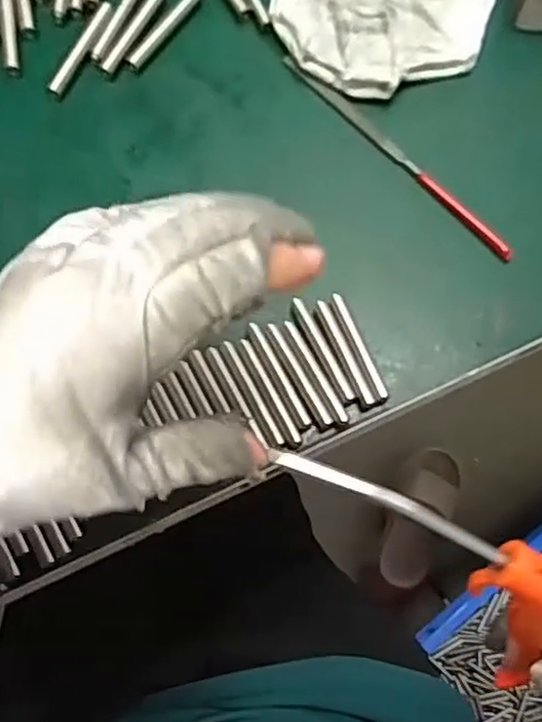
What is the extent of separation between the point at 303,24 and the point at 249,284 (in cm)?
23.4

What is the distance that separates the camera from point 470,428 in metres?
1.069

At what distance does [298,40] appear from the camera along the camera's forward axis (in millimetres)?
387

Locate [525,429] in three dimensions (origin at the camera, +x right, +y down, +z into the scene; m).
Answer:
(0.423, 0.125, 1.051)

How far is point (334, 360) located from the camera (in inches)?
12.91

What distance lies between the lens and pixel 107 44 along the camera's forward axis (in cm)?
39.5

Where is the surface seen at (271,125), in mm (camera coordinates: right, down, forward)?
(3, -116, 391)

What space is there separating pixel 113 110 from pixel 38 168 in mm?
50

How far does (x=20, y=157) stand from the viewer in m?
0.373

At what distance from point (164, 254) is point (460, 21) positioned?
0.919 ft

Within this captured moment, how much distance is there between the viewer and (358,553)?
0.996 metres

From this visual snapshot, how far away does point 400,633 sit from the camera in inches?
37.06

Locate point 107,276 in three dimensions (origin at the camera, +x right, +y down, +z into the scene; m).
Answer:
(-0.047, -0.020, 0.207)

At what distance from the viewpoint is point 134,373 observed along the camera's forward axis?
0.654 feet

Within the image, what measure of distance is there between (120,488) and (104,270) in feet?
0.213

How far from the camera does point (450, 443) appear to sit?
3.503ft
